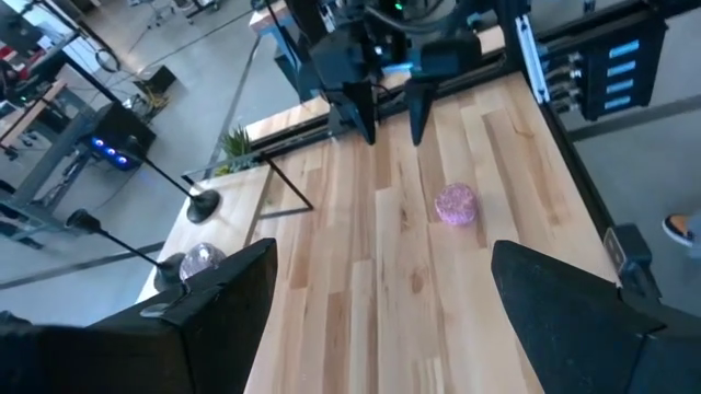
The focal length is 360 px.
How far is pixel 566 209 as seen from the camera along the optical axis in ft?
1.676

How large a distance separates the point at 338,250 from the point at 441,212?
19.9 cm

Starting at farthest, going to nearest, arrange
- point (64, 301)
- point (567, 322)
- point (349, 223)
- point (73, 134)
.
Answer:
point (73, 134) → point (64, 301) → point (349, 223) → point (567, 322)

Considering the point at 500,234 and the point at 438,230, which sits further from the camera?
the point at 438,230

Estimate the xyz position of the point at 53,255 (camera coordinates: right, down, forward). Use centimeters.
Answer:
(-249.1, 45.6, 291.2)

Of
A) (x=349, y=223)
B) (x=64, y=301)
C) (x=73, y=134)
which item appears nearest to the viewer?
(x=349, y=223)

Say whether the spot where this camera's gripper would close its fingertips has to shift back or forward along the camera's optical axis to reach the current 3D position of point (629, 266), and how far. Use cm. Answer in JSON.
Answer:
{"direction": "forward", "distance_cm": 28.8}

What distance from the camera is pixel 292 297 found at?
620mm

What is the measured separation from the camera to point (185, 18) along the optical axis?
503.3 cm

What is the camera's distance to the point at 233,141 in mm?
826

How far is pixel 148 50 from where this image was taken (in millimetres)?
4483

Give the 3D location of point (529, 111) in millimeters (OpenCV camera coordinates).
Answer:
(324, -164, 647)

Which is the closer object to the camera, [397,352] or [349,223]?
[397,352]

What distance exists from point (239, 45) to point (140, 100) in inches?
46.61

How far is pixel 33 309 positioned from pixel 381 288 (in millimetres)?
3156

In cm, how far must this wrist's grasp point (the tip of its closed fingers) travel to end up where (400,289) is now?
45.6

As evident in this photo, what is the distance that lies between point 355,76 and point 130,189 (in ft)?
10.624

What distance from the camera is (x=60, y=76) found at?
305.3 cm

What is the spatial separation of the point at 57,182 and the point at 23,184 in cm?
36.3

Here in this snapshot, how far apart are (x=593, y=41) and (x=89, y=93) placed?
159.91 inches

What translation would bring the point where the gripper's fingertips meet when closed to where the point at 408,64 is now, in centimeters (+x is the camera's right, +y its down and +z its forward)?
(4.3, -15.1, 23.2)

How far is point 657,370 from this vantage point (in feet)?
0.181

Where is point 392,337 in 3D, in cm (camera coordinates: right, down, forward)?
(5.7, 19.6, 50.7)

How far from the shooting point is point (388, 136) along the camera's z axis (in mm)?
767

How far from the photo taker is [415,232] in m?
0.594

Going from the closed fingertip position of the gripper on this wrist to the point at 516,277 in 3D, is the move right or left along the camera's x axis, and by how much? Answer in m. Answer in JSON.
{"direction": "right", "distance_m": 0.033}
